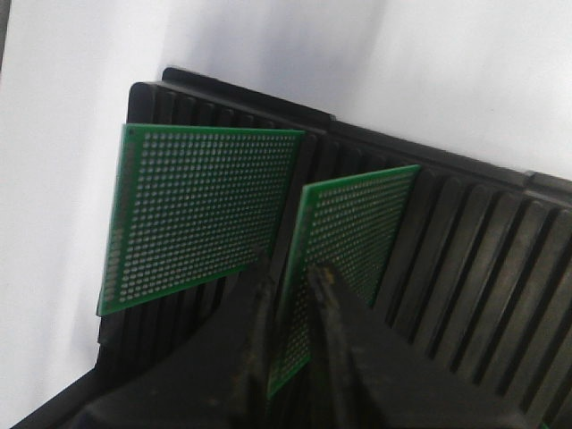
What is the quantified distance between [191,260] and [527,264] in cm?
12.0

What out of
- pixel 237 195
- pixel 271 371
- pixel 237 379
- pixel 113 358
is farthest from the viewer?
pixel 113 358

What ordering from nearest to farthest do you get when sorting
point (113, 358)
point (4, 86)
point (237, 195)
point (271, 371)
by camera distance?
point (271, 371), point (237, 195), point (113, 358), point (4, 86)

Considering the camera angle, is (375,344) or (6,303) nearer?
(375,344)

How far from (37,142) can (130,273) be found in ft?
0.56

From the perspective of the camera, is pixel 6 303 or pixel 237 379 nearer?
pixel 237 379

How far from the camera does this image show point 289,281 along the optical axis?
0.11 metres

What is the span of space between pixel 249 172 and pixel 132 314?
0.11m

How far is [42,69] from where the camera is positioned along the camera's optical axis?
256 millimetres

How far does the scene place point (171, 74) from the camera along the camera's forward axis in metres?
0.23

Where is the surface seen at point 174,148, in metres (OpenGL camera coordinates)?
(-0.034, 0.014, -0.132)

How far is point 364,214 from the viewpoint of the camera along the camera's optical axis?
141mm

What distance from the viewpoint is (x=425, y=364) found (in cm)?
7.3

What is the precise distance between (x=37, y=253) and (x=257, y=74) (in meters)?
0.18

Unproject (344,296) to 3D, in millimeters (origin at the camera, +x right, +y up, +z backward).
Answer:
(13, -23, -98)

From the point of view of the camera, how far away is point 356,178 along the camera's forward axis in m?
0.12

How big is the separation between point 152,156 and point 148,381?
3.00 inches

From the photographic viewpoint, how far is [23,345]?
285mm

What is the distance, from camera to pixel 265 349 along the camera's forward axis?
0.289ft

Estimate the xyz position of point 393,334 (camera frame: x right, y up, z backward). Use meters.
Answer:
(0.020, -0.026, -0.082)

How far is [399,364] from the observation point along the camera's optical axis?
0.234 feet

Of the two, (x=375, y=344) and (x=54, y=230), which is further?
(x=54, y=230)

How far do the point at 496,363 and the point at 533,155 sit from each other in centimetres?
8.4
